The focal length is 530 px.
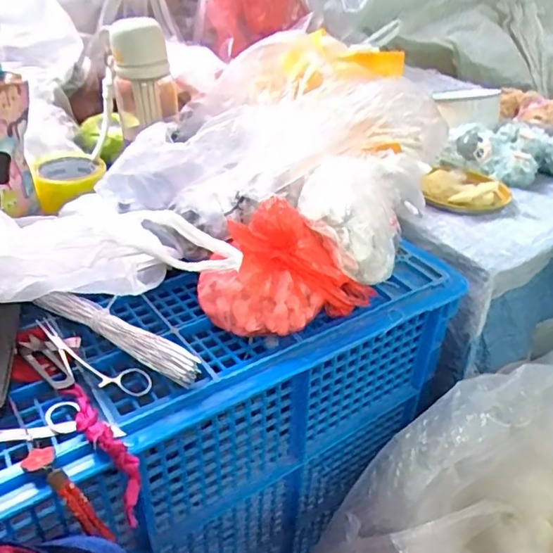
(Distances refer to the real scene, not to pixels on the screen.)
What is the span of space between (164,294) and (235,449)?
19.1 centimetres

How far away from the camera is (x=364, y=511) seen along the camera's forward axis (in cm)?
56.6

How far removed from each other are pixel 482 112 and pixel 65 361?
752 mm

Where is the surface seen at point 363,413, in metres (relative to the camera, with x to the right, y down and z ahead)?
(0.103, 0.162, 0.632)

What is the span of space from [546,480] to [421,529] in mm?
227

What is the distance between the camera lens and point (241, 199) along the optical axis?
22.16 inches

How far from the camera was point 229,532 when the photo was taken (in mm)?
575

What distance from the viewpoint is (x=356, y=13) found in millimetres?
1084

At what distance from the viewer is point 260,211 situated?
1.651ft

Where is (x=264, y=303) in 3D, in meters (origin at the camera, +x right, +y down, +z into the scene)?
(-0.012, 0.026, 0.510)

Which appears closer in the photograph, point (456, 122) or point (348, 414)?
point (348, 414)

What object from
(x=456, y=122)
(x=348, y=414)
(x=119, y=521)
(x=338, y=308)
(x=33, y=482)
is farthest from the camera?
(x=456, y=122)

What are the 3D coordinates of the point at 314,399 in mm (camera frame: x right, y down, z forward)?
(40, 128, 558)

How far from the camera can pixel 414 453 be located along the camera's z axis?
562 mm

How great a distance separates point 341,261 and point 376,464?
0.220 m

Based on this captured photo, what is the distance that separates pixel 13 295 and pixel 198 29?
853mm

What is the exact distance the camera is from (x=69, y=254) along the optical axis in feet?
1.448

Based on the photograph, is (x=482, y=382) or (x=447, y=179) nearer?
(x=482, y=382)

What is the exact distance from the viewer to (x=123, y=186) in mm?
540

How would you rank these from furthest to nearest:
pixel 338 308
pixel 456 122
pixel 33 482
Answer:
pixel 456 122 > pixel 338 308 > pixel 33 482

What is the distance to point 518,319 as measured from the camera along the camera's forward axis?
723 millimetres

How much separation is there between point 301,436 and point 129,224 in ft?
0.941

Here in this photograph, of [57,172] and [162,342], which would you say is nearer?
[162,342]
